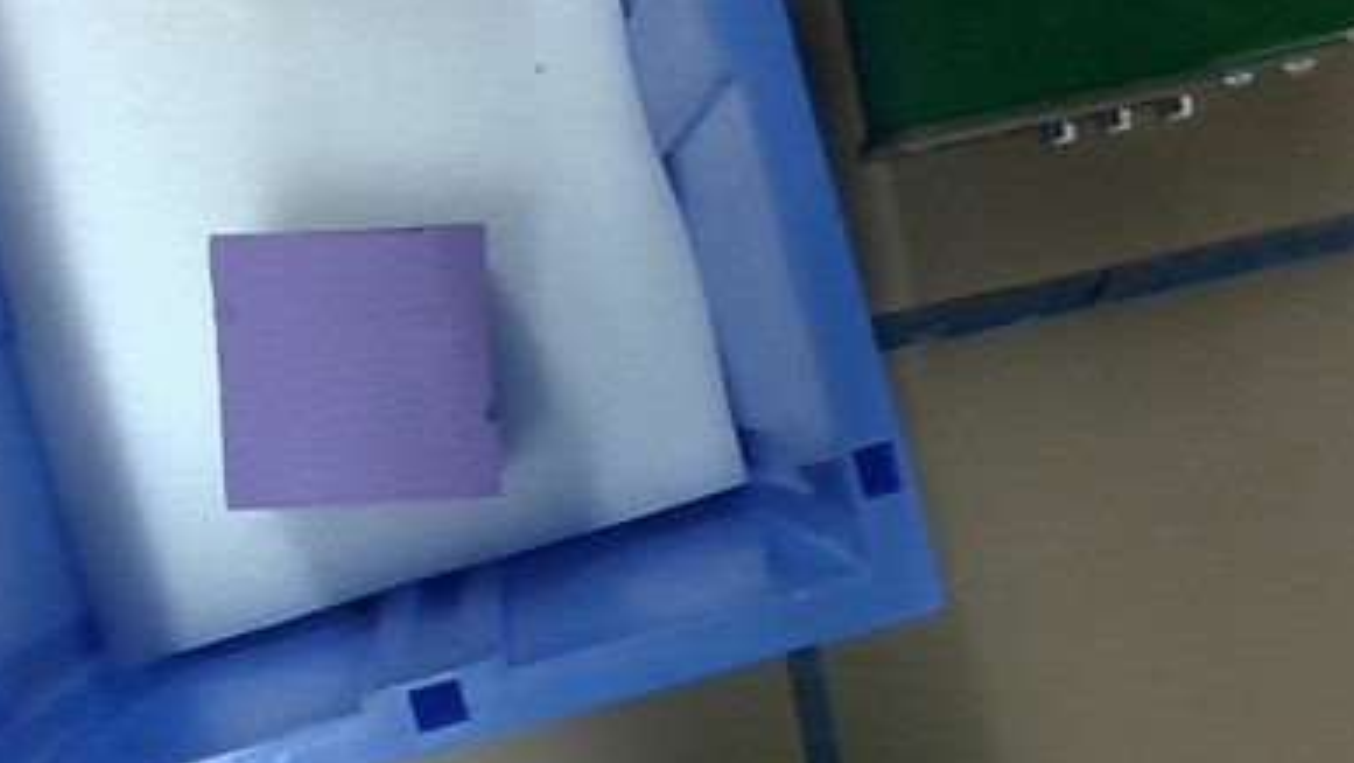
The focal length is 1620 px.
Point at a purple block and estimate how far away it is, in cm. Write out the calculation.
Pixel: (355, 362)
Opposite edges: (220, 375), (496, 358)
Span in pixels = √((496 - 220)² + (375 - 358)²) = 277 px
True span ≈ 6.0 cm
Distance = focal length × true span / span in pixels = 1620 × 6.0 / 277 = 35.1 cm
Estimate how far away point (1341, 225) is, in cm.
44.5
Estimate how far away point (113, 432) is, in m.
0.41
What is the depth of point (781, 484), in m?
0.38
